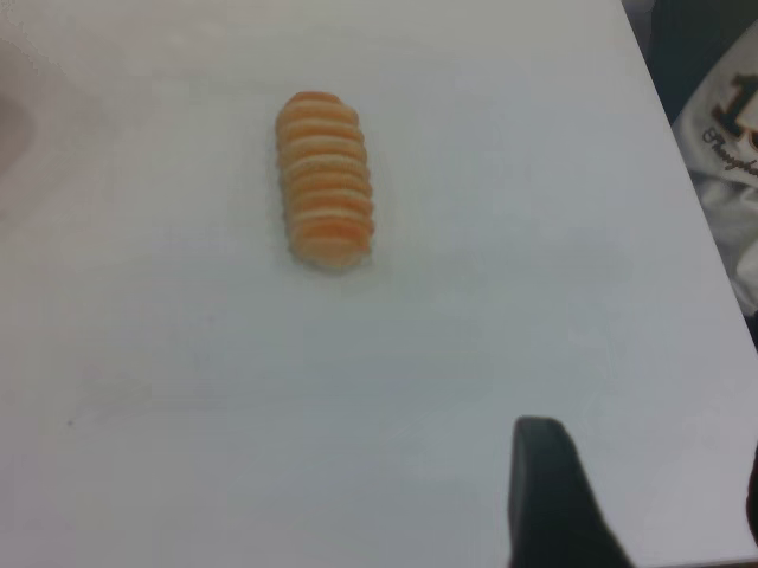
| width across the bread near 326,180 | 6.4 centimeters |
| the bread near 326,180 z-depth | 49.5 centimeters |
